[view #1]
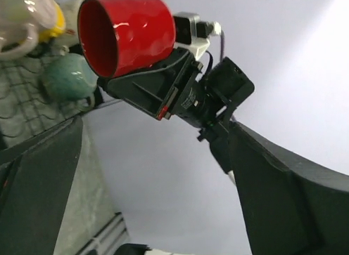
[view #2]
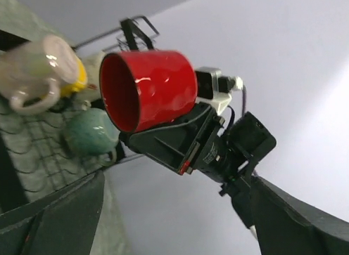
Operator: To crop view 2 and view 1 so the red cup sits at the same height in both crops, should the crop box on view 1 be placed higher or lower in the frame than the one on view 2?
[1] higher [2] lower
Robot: 1
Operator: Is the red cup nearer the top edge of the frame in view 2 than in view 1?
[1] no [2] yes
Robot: 1
